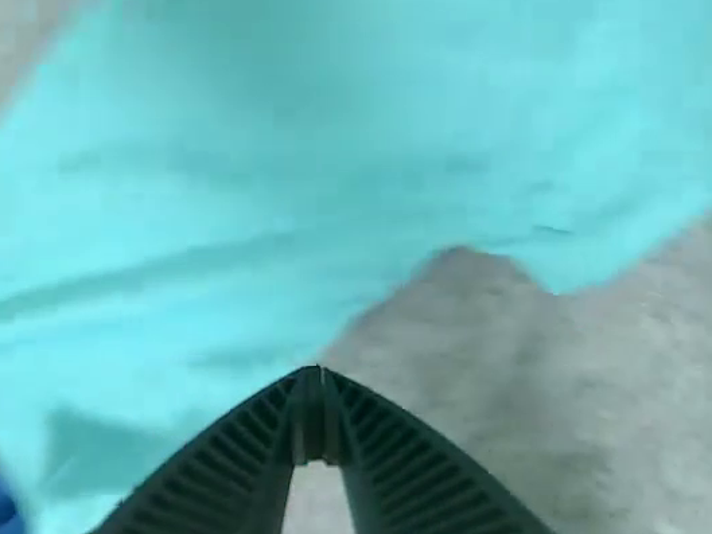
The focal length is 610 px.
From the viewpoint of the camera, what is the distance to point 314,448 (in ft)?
0.39

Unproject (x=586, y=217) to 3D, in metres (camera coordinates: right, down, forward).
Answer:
(0.081, -0.017, 0.214)

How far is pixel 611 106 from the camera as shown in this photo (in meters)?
0.20

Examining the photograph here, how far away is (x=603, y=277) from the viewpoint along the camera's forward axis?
21.8 cm

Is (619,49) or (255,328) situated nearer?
(619,49)

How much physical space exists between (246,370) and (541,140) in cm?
13.8

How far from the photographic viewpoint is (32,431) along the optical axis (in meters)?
0.25

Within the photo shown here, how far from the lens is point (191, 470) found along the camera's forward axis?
0.10 metres

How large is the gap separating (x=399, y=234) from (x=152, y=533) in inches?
5.92

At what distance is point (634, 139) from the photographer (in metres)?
0.21

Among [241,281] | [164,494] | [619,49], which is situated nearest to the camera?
[164,494]

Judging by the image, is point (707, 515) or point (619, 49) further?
point (707, 515)

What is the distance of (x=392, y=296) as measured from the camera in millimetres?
226

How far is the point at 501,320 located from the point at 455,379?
29mm

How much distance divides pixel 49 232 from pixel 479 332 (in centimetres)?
16.5

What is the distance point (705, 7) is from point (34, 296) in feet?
0.84

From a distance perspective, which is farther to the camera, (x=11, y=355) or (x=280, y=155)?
(x=11, y=355)

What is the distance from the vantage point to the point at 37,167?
0.22 m

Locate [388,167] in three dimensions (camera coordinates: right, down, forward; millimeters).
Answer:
(11, -35, 214)

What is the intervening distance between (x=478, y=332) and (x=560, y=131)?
77mm

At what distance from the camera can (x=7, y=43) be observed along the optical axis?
0.21 meters

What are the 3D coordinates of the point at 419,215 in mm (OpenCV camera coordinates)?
(23, -18, 218)

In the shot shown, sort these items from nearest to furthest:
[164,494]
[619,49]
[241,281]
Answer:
[164,494]
[619,49]
[241,281]
